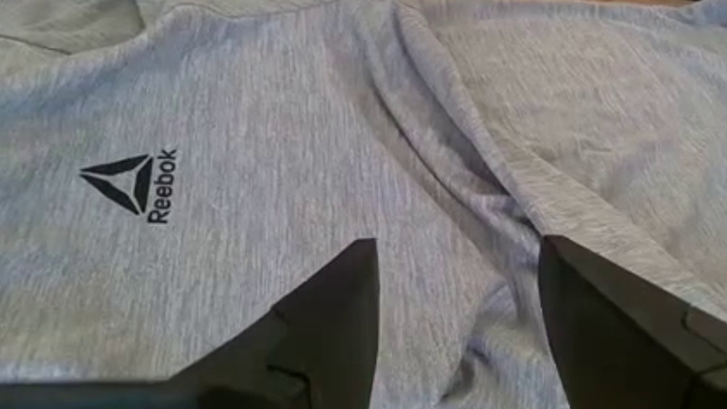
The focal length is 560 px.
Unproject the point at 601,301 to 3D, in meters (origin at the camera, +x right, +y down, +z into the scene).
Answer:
(0.034, 0.014, 0.077)

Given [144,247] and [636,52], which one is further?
[636,52]

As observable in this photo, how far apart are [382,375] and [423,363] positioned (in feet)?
0.056

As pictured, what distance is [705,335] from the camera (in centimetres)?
6.6

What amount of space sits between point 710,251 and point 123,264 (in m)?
0.274

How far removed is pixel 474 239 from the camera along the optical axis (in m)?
0.255

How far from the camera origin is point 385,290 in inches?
9.26

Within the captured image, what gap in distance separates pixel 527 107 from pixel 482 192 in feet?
0.289

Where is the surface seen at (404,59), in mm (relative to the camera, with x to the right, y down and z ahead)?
(24, -82, 313)

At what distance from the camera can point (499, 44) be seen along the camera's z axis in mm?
364

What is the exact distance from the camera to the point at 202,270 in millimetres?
229

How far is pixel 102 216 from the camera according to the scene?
9.24 inches

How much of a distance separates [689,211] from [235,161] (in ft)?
0.777

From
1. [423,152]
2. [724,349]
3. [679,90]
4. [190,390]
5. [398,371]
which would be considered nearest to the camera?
[190,390]

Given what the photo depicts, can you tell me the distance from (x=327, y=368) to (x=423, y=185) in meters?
0.207

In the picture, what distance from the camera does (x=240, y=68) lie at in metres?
0.290

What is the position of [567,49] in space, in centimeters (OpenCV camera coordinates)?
(14.0, -10.7, 37.3)

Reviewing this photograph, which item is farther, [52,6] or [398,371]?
[52,6]

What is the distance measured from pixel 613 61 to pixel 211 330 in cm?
31.2

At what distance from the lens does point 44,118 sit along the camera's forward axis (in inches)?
10.20

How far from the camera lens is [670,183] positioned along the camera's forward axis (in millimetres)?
302

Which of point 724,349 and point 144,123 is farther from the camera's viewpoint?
point 144,123

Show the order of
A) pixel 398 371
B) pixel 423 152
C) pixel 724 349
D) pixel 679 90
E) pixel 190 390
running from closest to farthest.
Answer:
pixel 190 390, pixel 724 349, pixel 398 371, pixel 423 152, pixel 679 90
